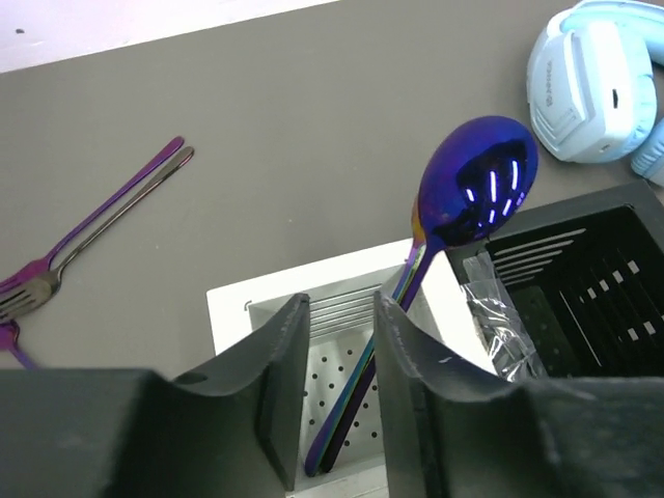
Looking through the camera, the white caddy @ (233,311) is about 172 mm away.
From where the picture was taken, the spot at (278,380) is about 75 mm away.
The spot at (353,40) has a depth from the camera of 433 mm.
